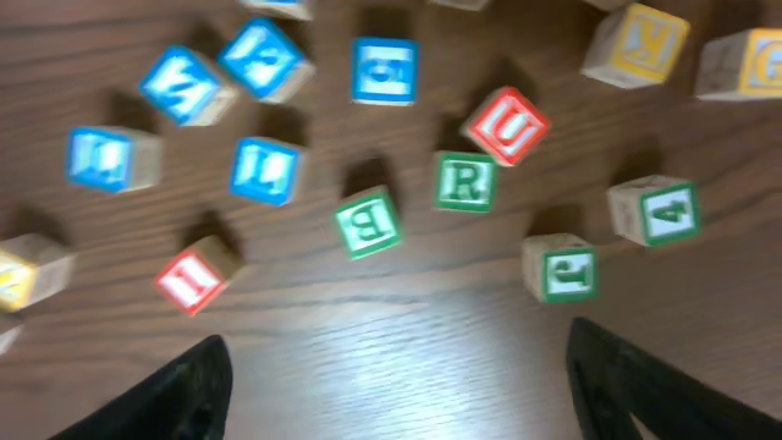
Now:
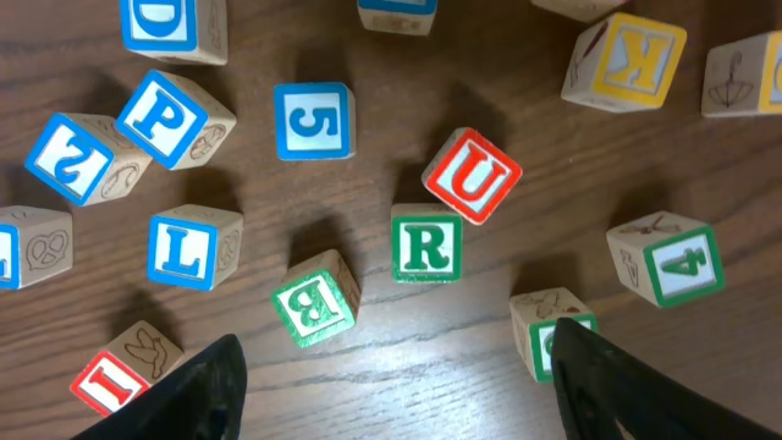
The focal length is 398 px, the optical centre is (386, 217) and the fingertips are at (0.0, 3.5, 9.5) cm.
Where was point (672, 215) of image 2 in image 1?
[663, 177]
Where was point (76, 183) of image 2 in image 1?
[178, 107]
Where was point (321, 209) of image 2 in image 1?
[375, 150]
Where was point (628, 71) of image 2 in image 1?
[640, 51]
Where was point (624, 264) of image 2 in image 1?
[621, 215]
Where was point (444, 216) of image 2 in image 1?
[483, 157]
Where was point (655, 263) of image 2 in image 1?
[647, 209]
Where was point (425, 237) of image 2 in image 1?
[465, 173]
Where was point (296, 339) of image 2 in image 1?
[350, 251]
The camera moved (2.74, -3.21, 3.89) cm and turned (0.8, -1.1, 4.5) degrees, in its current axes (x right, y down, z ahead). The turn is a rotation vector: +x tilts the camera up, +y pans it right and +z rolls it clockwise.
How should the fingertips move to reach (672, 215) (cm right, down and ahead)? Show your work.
Same point in image 1: (663, 177)
Lens distortion: small
Corrected for the turn = (663, 177) rotated by (-0.8, 1.1, -4.5) degrees = (670, 160)
Shift in y = 160 − 215 = -55 px
Pixels from centre = 160 − 217 = -57 px
Depth = (focal length × move down − pixels from centre × move ahead) / shift = (398 × (-3.21) − (-57) × 3.89) / (-55) = (-1277.58 − (-221.73)) / (-55) = -1055.85 / (-55) = 19.2 cm
Right of the camera ≈ 14.0 cm
Down from the camera ≈ -0.1 cm
Offset = (right, down, depth) − fingertips = (14.0, -0.1, 19.2) − (0.0, 3.5, 9.5) = (14.0, -3.6, 9.7) cm
If I closed now, would that point be between the fingertips? no
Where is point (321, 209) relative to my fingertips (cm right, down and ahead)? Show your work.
Same point in image 1: (375, 150)
Lens distortion: small
Corrected for the turn = (375, 150) rotated by (-0.8, 1.1, -4.5) degrees = (378, 156)
Shift in x = 378 − 321 = 57 px
Pixels from centre = 378 − 386 = -8 px
Depth = (focal length × move right − pixels from centre × move ahead) / shift = (398 × 2.74 − (-8) × 3.89) / 57 = (1090.52 − (-31.12)) / 57 = 1121.64 / 57 = 19.7 cm
Right of the camera = (x − centre x) × depth / focal length = (321 − 386) × 19.7 / 398 = -3.2 cm
Down from the camera = (y − centre y) × depth / focal length = (209 − 217) × 19.7 / 398 = -0.4 cm
Offset = (right, down, depth) − fingertips = (-3.2, -0.4, 19.7) − (0.0, 3.5, 9.5) = (-3.2, -3.9, 10.2) cm
If I closed now, would that point be between the fingertips? no
